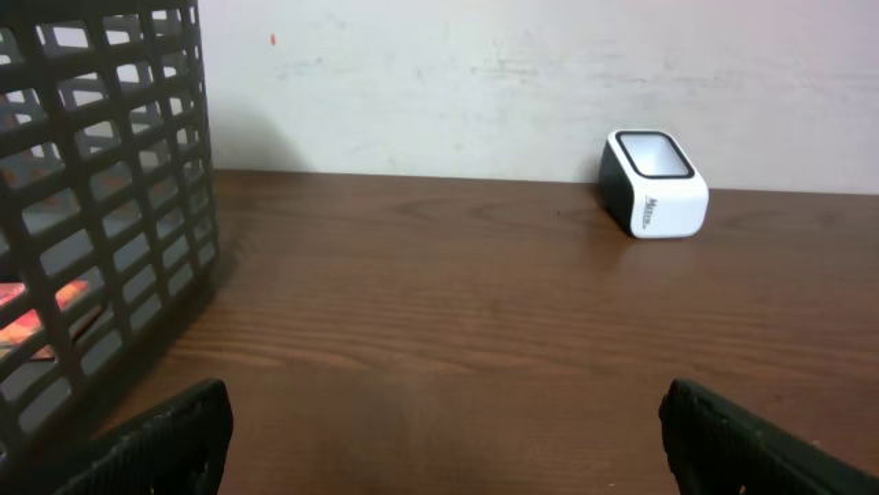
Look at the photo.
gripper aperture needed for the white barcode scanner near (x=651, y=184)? 11.3 centimeters
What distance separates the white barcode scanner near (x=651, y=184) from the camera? 46.6 centimeters
